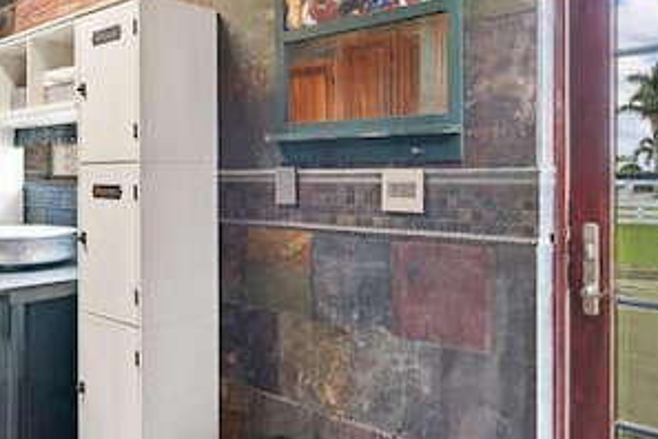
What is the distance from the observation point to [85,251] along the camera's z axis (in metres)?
2.44

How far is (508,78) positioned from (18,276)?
6.65ft

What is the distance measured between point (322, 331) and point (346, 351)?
120 mm

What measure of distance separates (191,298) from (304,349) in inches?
18.7

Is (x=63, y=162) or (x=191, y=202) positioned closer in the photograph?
(x=191, y=202)

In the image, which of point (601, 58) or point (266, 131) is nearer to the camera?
point (601, 58)

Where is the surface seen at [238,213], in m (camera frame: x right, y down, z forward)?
(-0.37, -0.02, 2.56)

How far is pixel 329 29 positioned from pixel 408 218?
695 mm

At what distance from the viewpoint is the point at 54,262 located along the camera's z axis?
2.73m

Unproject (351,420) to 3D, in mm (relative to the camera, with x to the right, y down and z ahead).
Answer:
(60, 675, 2250)

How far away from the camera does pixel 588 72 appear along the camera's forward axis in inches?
74.9

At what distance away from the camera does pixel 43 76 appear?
2705mm

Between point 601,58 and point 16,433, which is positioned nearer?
point 601,58

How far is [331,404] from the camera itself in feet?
7.58

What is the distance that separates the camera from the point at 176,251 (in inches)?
93.8

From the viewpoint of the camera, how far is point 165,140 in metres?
2.31

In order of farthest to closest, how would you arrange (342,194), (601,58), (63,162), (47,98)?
(63,162), (47,98), (342,194), (601,58)

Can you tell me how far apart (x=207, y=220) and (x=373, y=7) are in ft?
3.35

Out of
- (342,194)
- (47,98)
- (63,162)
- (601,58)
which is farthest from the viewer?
(63,162)

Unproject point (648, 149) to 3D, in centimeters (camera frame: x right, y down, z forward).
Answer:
(86, -20, 188)

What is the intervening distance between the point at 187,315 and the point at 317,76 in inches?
40.4

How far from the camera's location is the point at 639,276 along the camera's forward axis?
75.2 inches

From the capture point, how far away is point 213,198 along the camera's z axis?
254 cm
